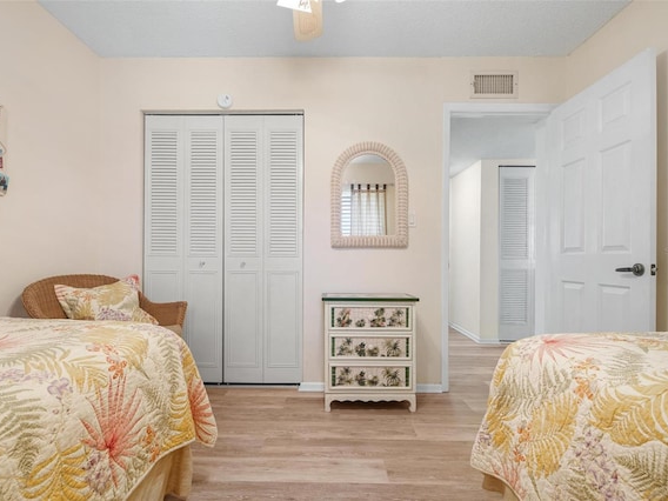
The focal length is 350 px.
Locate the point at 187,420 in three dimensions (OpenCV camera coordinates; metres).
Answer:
(-0.57, 0.66, 1.37)

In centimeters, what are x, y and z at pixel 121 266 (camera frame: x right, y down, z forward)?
(-176, 13, 288)

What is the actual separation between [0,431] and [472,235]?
513cm

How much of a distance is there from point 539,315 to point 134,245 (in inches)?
136

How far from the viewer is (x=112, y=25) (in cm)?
245

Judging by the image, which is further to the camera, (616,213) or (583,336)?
(616,213)

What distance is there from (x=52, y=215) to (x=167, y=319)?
106 cm

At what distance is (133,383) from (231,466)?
2.97 ft

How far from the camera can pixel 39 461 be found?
0.78 metres

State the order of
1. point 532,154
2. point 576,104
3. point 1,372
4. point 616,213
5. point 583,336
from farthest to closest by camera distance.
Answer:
point 532,154, point 576,104, point 616,213, point 583,336, point 1,372

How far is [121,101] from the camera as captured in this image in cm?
287

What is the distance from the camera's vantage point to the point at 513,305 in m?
4.84

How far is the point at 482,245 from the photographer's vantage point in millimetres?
4795

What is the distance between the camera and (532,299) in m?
4.87

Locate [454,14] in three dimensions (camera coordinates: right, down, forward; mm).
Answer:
(797, -1562, 2335)

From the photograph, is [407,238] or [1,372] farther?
[407,238]

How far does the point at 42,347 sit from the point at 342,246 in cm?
207

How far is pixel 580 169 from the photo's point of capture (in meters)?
2.43

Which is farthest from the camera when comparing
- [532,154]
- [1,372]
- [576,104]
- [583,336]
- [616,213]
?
[532,154]

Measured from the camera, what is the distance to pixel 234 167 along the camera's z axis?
2.90 meters

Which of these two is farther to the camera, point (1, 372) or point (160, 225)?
point (160, 225)

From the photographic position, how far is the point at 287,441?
2007 millimetres

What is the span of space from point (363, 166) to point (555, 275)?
169cm
